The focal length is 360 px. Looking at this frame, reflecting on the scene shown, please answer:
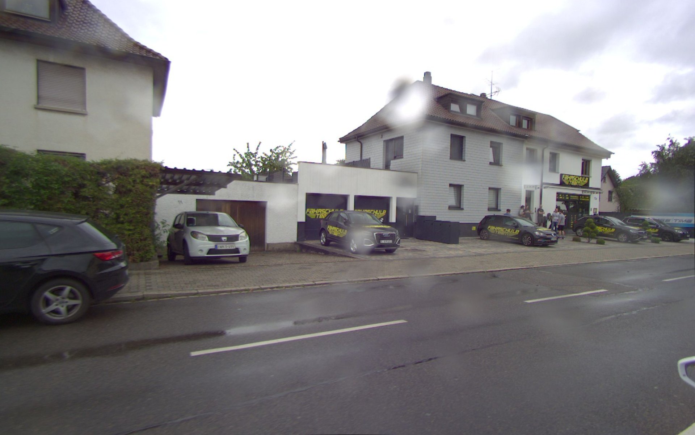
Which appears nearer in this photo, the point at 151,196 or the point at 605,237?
the point at 151,196

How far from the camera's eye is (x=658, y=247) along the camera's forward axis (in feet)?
63.3

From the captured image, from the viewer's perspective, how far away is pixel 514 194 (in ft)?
79.7

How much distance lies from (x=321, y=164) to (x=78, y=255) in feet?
42.5

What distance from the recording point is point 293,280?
791 cm

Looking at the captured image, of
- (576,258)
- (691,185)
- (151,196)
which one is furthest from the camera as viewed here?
(691,185)

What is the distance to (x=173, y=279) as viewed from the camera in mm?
7264

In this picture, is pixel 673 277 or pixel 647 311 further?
pixel 673 277

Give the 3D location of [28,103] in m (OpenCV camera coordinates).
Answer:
(-10.44, -3.63, 11.57)

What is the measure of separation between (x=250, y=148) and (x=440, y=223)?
61.4ft

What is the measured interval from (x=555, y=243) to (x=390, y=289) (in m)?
8.78

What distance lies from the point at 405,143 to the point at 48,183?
17036 millimetres

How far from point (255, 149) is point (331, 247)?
19764mm

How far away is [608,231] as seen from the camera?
23.7m

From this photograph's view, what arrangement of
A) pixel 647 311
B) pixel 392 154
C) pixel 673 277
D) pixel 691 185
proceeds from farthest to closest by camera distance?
pixel 691 185
pixel 392 154
pixel 673 277
pixel 647 311

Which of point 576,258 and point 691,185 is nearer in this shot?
point 576,258

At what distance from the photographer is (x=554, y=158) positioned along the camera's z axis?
26.8 m

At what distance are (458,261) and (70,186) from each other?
10.4m

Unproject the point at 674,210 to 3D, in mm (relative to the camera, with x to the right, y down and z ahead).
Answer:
(25786, -772, 28318)

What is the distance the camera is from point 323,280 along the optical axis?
817 centimetres

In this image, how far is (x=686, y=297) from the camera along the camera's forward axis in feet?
23.9

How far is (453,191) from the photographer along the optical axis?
72.1 ft

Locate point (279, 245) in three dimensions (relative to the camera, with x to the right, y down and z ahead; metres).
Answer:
(-3.23, 1.13, 16.44)
